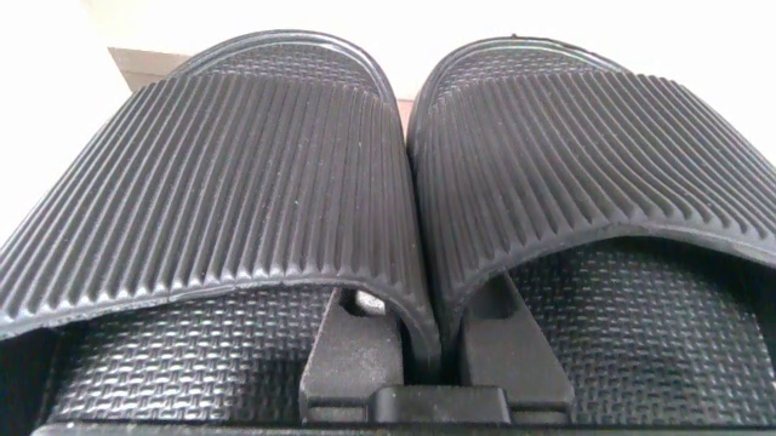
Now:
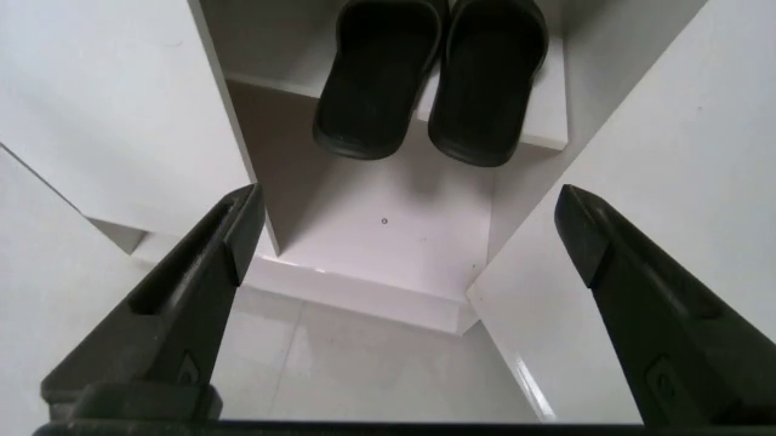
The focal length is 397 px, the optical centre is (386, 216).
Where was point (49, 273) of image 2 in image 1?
out of view
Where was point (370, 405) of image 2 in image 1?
out of view
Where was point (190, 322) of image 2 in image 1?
on the gripper
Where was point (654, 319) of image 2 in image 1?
on the gripper
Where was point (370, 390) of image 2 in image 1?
out of view
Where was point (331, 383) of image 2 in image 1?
out of view
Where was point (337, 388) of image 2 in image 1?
out of view
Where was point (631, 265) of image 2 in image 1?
on the gripper
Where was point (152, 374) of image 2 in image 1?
on the gripper
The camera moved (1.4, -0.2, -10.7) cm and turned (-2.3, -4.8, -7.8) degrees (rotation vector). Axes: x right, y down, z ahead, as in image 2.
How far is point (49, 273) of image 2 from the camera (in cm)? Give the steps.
In image 1: out of view, so can't triangulate
Depth by eye ≈ 52.4 cm
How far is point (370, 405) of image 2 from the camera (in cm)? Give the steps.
In image 1: out of view, so can't triangulate
Depth by eye ≈ 46.9 cm
